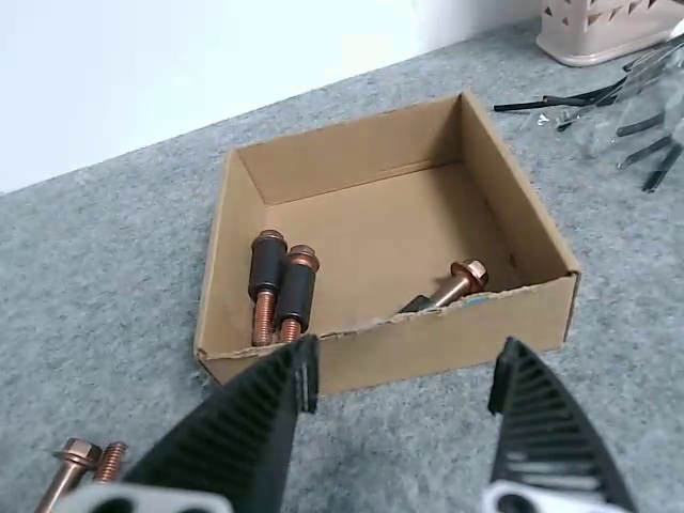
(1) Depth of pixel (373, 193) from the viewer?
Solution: Approximately 315 mm
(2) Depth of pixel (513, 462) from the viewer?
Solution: Approximately 86 mm
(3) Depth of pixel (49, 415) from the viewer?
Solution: Approximately 243 mm
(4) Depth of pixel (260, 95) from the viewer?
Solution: Approximately 436 mm
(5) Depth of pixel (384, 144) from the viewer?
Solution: Approximately 304 mm
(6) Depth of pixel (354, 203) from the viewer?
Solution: Approximately 312 mm
